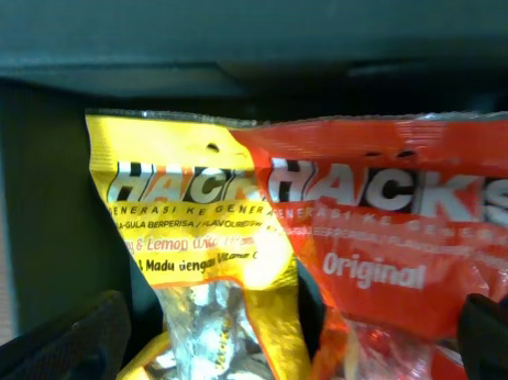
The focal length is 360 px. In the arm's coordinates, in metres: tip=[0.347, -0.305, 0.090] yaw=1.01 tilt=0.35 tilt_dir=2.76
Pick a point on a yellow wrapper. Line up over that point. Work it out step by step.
Yellow wrapper: at (202, 234)
Spot straight below the gripper: (296, 245)
Gap right in the picture ≈ -0.036 m
Gap up in the picture ≈ 0.009 m
Picture right, in the arm's axes = (cos(yaw), sin(yaw)) = (cos(1.01), sin(1.01)) = (0.532, 0.847)
Picture up, in the arm's axes = (-sin(yaw), cos(yaw)) = (-0.847, 0.532)
Move = gap right * picture right + gap up * picture up = -0.036 * (0.532, 0.847) + 0.009 * (-0.847, 0.532) = (-0.027, -0.026) m
Goal = tip + move = (0.347, -0.305) + (-0.027, -0.026) = (0.320, -0.331) m
Length of the move = sqrt((-0.027)^2 + (-0.026)^2) = 0.037 m
Lined up to begin with (within 0.02 m)? 0.037 >= 0.02, so no
